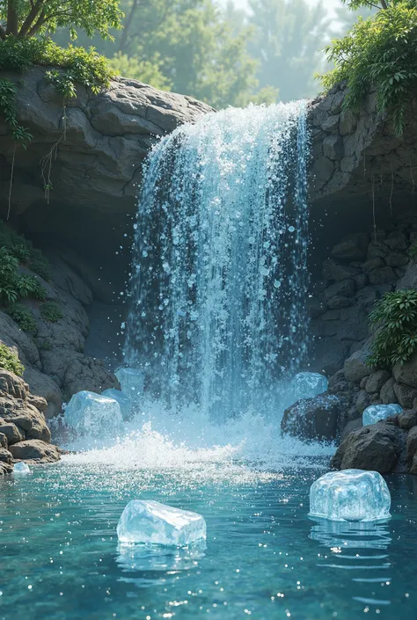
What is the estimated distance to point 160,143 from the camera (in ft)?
53.7

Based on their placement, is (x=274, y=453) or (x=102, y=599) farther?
(x=274, y=453)

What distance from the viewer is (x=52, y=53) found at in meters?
16.0

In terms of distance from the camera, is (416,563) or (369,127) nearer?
(416,563)

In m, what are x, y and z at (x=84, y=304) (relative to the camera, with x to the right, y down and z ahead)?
(-3.24, -0.14, 18.81)

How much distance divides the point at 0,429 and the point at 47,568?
580cm

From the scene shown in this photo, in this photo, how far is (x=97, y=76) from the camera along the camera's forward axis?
16.2 m

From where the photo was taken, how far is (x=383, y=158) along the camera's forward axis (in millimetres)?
14359

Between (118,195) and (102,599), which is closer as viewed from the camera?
(102,599)

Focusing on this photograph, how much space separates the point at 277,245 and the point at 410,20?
5.63 meters

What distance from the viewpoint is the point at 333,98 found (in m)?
14.9

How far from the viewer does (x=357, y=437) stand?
973 cm

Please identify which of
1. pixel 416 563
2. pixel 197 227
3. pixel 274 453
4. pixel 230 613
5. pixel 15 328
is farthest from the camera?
pixel 197 227

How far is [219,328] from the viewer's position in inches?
658

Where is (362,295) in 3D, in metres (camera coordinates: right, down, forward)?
(3.63, -0.35, 17.12)

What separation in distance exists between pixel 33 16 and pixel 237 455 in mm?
11827

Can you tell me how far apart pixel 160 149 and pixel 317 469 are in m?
9.10

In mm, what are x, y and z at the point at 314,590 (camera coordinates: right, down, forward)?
(623, 1650, 4254)

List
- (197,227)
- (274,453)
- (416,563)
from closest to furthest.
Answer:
(416,563)
(274,453)
(197,227)

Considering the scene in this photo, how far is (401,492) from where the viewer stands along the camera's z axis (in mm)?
7898

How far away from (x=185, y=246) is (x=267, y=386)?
382 centimetres

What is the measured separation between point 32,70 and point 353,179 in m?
7.37

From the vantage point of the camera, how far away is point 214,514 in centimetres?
651
